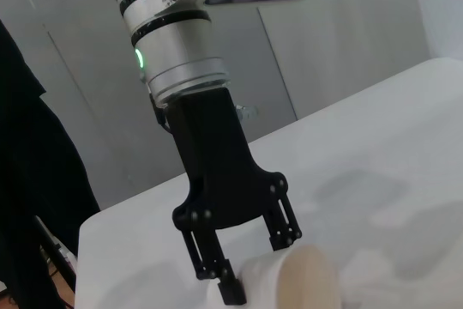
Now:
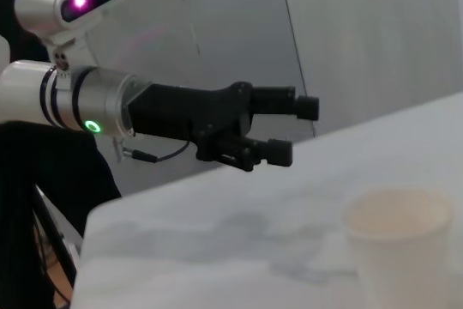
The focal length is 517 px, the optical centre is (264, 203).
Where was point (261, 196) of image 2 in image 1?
hidden
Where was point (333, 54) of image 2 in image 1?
[304, 33]
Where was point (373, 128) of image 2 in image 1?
[346, 106]
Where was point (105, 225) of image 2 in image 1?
[98, 232]
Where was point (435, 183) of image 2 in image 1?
[408, 154]
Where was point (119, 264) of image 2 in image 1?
[116, 269]
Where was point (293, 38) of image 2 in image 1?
[263, 21]
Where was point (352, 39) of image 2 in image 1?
[321, 16]
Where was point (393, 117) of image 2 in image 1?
[365, 92]
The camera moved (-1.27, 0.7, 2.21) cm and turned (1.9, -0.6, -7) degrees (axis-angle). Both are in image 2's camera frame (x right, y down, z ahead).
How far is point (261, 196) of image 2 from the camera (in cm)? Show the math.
Match in image 1: hidden, so can't triangulate
Estimated depth ≈ 64.0 cm
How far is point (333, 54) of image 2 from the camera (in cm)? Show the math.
Match in image 1: (304, 33)
Lens distortion: small
With the camera's turn undone = (304, 33) rotated by (-1.9, 0.6, 7) degrees = (328, 58)
Disparity in x = 328 − 333 = -5 px, too small to triangulate
Estimated depth ≈ 166.0 cm
